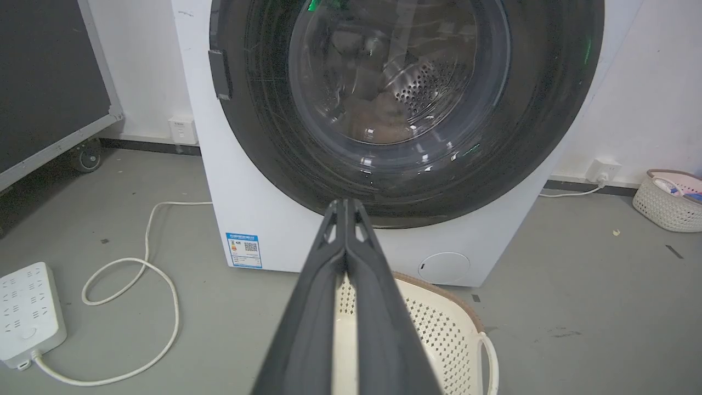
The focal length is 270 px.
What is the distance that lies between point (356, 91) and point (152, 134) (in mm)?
1010

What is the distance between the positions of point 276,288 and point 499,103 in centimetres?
57.9

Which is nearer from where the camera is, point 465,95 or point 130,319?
point 465,95

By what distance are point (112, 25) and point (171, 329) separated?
3.175 feet

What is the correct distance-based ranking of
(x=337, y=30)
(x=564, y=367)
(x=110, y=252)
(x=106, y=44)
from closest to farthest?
(x=337, y=30) < (x=564, y=367) < (x=110, y=252) < (x=106, y=44)

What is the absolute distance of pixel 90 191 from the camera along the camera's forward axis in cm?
85.9

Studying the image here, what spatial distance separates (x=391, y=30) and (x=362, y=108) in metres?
0.12

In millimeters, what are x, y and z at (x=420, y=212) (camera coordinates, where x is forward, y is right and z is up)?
(451, 122, -37)

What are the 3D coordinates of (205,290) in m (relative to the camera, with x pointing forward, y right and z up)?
(0.605, -0.326, -0.227)

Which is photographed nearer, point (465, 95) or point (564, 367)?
point (465, 95)

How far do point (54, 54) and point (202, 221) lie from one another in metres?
0.65

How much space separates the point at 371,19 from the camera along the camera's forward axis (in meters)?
0.36

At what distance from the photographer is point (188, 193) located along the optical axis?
888 mm

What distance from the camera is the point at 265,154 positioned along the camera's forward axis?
41.8cm

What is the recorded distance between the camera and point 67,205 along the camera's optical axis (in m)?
0.80

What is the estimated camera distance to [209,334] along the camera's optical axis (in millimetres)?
527

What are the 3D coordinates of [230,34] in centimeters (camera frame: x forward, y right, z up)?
(32.7, -14.7, 19.5)

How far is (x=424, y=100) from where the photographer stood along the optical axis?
1.406 ft

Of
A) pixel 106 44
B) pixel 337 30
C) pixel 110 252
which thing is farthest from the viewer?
pixel 106 44

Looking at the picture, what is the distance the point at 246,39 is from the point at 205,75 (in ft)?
0.29

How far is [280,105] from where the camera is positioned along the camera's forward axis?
0.40m

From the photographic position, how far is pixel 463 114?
1.402 feet

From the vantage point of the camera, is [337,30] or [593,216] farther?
[593,216]
